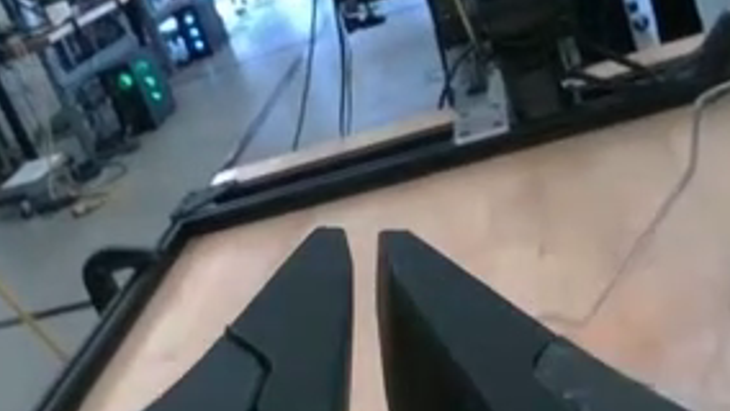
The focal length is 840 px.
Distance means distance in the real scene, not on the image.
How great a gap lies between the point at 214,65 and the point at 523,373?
5208 millimetres

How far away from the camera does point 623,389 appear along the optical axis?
0.069m

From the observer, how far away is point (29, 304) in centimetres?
298.8

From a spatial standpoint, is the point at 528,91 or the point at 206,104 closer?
the point at 528,91

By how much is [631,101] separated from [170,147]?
3582 mm

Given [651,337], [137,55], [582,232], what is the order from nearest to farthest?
[651,337]
[582,232]
[137,55]

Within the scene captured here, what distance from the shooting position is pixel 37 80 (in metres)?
4.037

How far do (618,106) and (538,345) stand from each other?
2.276ft

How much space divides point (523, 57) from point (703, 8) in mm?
434

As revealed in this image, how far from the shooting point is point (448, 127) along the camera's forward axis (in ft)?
2.692

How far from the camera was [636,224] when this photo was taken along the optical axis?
57.5 cm

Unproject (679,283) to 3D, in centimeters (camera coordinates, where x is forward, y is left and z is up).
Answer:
(50.0, -17.9, -4.4)

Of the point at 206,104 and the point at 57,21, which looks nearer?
the point at 57,21

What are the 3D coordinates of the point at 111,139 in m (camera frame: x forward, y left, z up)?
(4.472, 1.399, 0.362)

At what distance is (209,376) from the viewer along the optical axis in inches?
2.66

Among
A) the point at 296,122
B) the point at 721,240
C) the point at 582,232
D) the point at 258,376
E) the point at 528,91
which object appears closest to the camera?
the point at 258,376

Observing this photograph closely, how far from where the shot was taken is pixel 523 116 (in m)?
0.764

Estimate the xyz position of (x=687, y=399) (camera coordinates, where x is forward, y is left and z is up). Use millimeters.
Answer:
(416, -151, -90)

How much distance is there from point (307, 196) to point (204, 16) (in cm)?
452.6

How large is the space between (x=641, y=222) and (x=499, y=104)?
0.264 m

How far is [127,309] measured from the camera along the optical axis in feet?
2.282

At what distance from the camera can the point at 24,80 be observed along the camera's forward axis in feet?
13.182

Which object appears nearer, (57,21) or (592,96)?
(592,96)
